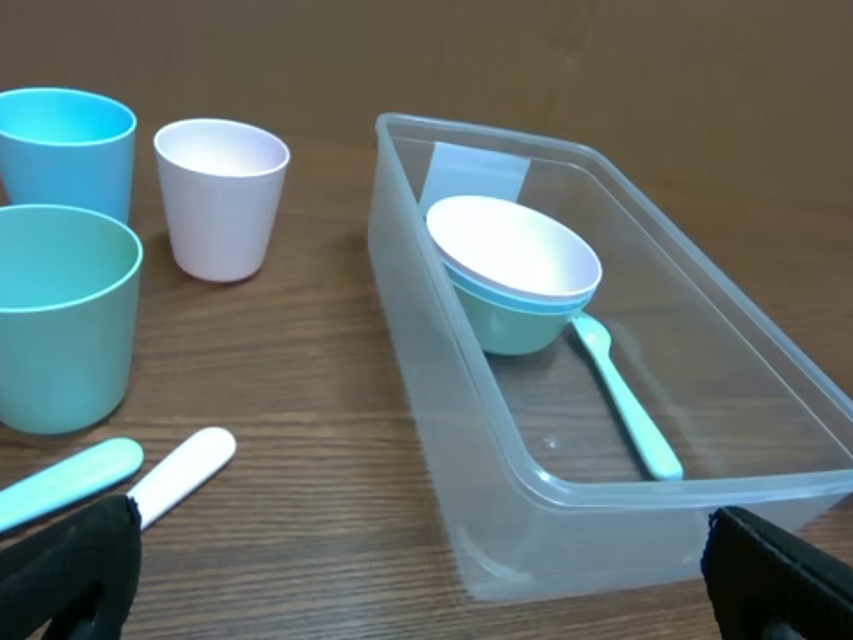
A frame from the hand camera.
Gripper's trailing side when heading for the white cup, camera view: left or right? Right.
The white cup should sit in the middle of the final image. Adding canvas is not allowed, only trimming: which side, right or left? Right.
